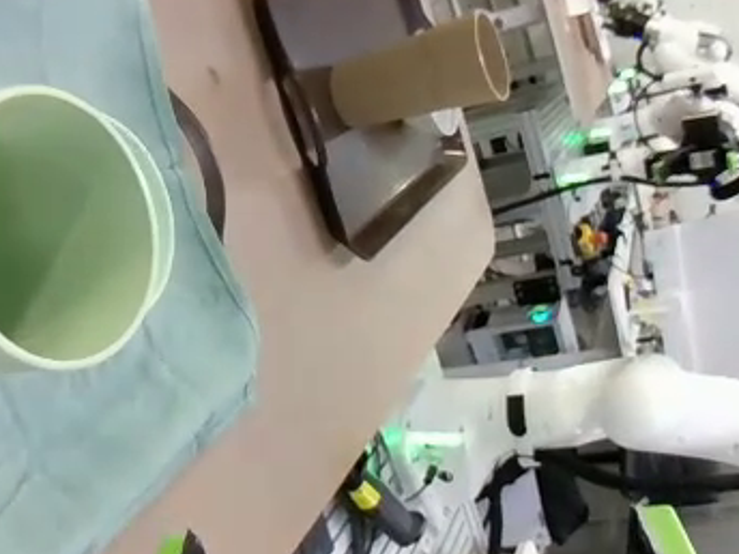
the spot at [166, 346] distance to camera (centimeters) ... 47.3
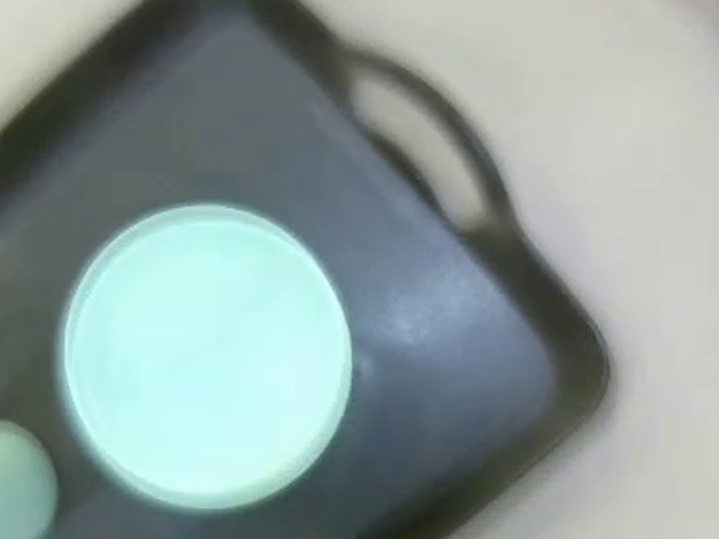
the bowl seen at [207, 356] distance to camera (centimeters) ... 26.2
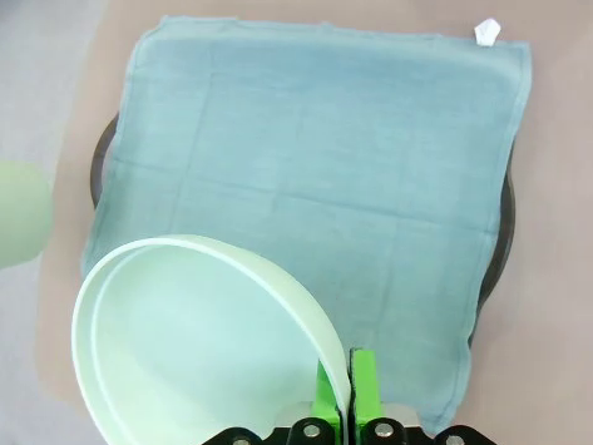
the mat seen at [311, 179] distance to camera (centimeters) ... 40.9
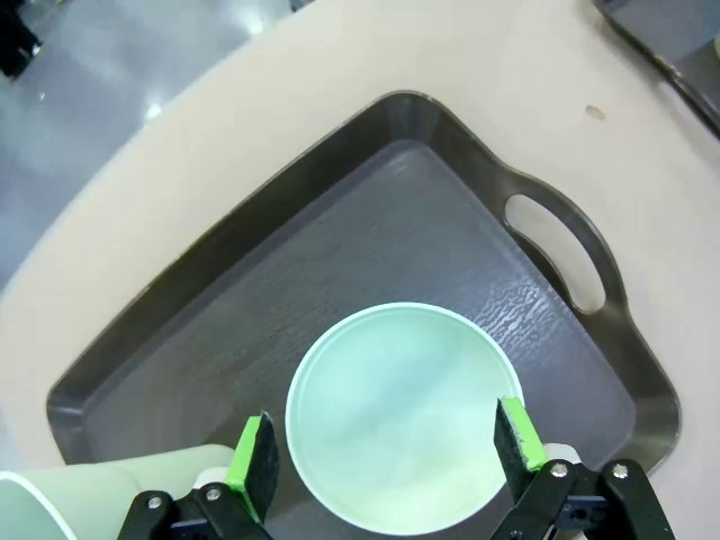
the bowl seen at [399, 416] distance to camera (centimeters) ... 21.3
